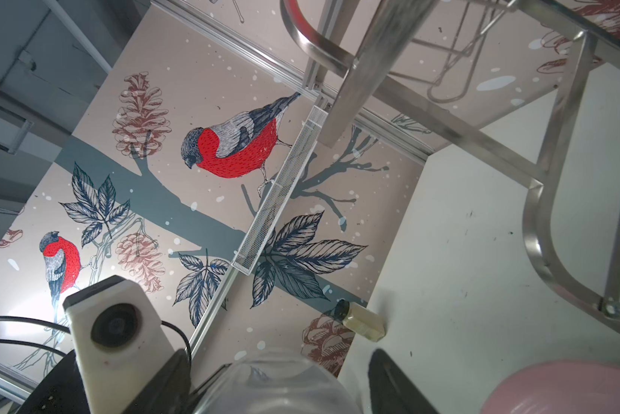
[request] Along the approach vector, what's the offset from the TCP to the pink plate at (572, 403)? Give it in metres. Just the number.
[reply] 0.062
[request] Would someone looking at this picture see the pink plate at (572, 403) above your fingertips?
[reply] no
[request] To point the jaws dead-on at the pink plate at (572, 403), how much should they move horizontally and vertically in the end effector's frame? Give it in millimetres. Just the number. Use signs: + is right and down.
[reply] +253, +144
